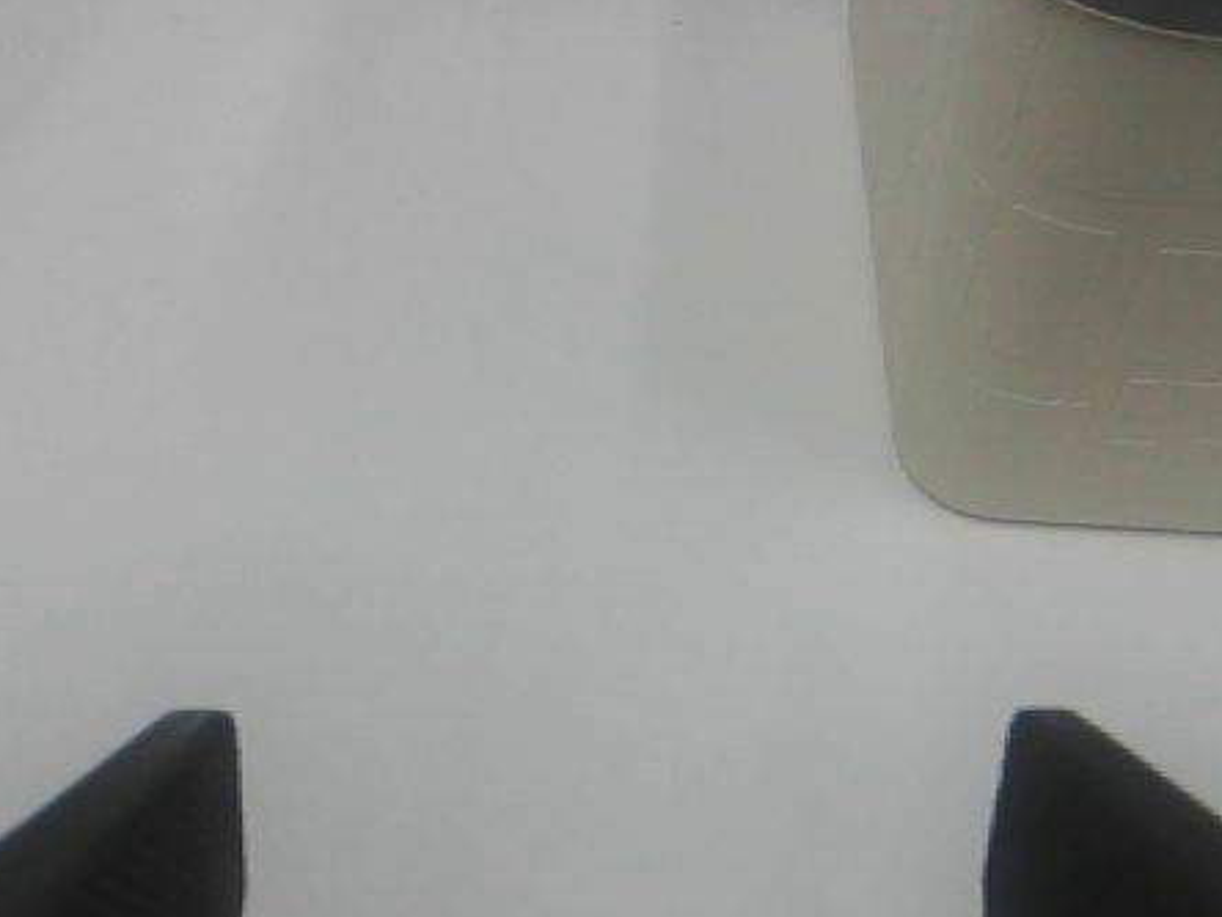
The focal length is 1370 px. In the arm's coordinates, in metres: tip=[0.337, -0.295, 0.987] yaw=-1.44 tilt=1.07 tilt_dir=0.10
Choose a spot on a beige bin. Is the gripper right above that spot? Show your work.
Beige bin: pixel (1171, 254)
Going straight down, the gripper lands: below the picture
Error right in the picture ≈ 0.151 m
Error up in the picture ≈ 0.208 m
Picture right, in the arm's axes = (cos(yaw), sin(yaw)) = (cos(-1.44), sin(-1.44)) = (0.130, -0.991)
Picture up, in the arm's axes = (-sin(yaw), cos(yaw)) = (0.991, 0.130)
Move = error right · picture right + error up · picture up = 0.151 · (0.130, -0.991) + 0.208 · (0.991, 0.130) = (0.226, -0.123) m
Target = tip + move = (0.337, -0.295) + (0.226, -0.123) = (0.563, -0.418) m
Length of the move = √(0.226² + (-0.123)²) = 0.257 m
Lined up (within 0.02 m)? 0.257 ≥ 0.02, so no
